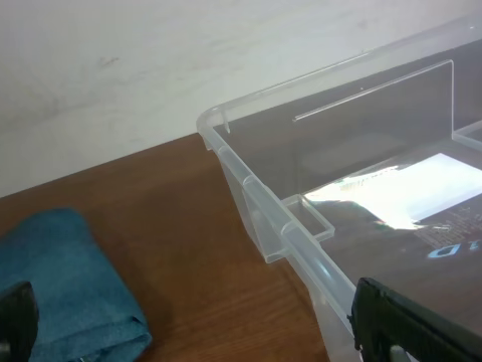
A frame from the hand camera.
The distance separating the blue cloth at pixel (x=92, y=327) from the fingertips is 7.5 in.
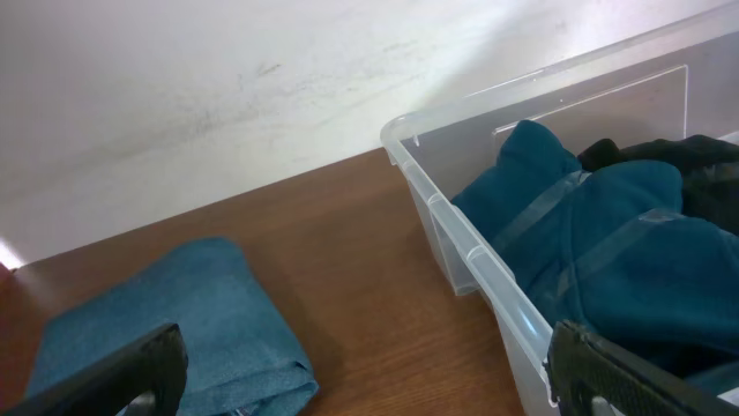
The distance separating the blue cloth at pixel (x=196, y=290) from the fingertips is 11.2 in.
